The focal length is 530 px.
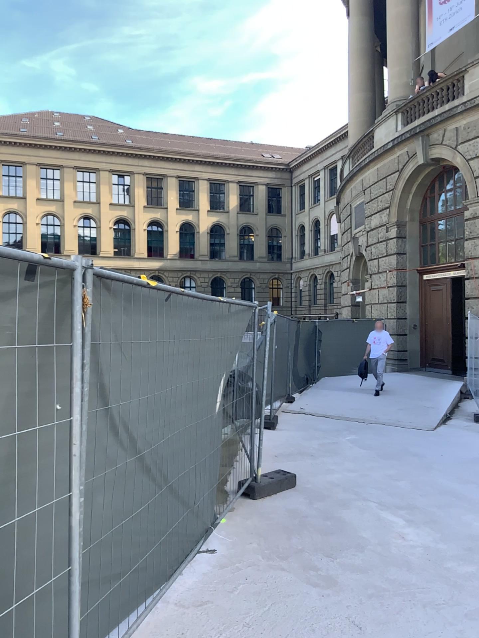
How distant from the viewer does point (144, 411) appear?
329 centimetres

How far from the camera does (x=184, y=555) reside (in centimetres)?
376

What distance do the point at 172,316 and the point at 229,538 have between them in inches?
76.3

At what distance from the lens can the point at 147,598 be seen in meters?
3.15

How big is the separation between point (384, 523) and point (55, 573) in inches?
124

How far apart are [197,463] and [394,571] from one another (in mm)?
1634

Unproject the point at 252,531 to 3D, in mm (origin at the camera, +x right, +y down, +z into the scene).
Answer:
(111, 1797, 4375)

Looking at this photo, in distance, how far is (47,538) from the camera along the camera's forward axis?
2.40 meters

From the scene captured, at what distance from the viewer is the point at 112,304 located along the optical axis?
254 centimetres

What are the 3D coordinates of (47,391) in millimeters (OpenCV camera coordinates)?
(-805, 334, 2248)

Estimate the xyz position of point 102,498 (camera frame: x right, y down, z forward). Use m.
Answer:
(-0.73, 0.99, 2.84)

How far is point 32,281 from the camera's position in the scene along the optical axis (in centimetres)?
196

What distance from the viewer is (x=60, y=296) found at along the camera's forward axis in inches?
84.4

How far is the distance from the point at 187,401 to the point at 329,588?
1.60 metres

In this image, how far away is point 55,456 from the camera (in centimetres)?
241

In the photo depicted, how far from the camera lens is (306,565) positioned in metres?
3.81
